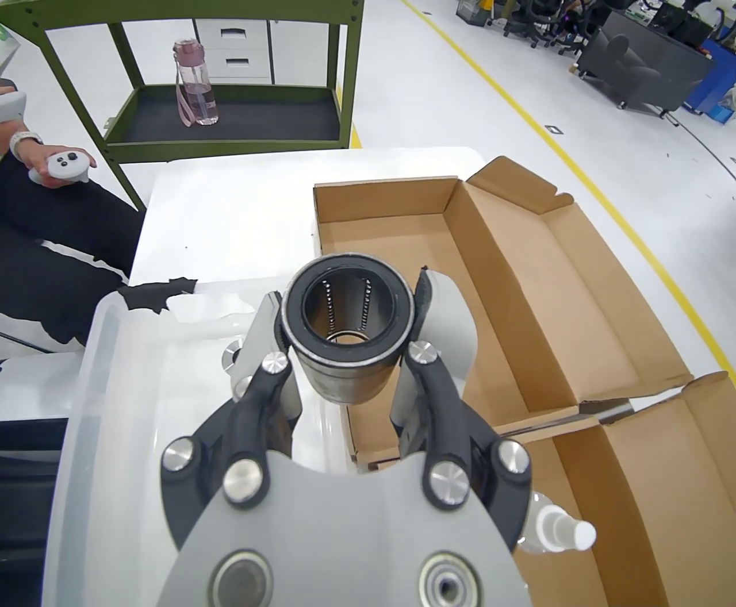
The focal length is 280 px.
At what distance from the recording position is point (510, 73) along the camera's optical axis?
91.66 inches

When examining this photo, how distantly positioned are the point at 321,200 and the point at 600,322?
16.85 inches

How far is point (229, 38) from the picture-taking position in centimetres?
138.1

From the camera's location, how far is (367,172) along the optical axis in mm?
483

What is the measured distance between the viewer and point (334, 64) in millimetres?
897

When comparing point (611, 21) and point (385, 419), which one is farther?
point (611, 21)

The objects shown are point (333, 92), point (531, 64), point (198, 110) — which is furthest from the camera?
point (531, 64)

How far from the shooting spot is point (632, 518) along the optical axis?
0.200 m

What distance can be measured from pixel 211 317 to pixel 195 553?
268 mm

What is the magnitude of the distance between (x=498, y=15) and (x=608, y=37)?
1429 mm

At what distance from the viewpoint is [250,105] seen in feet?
2.981

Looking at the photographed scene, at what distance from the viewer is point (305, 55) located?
1.547 metres

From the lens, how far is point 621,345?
0.360 m

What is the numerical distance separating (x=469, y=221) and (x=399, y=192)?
0.348ft

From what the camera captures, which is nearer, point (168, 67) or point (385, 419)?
point (385, 419)

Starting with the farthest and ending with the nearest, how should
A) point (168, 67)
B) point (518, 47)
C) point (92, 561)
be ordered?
point (518, 47), point (168, 67), point (92, 561)

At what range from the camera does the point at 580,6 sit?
105.07 inches

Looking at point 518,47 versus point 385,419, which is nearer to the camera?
point 385,419

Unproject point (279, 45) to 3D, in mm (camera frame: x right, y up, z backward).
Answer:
(-447, 1372, -1480)

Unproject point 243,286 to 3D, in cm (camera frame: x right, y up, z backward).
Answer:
(-10.5, 0.3, -24.7)

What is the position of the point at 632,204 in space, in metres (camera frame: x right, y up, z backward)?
(1.657, 0.517, -1.542)

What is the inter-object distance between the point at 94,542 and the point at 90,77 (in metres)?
2.740
